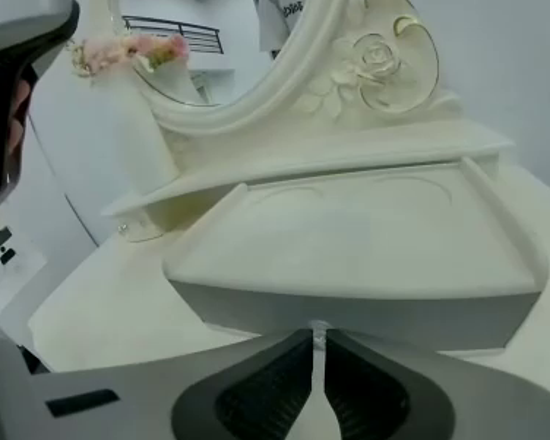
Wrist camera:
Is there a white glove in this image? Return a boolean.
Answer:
False
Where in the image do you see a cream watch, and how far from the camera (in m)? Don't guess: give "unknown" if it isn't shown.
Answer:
unknown
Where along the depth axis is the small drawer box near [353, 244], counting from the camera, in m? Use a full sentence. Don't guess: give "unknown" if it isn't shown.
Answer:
Along the camera's viewing axis, the small drawer box near [353, 244] is 0.127 m out.
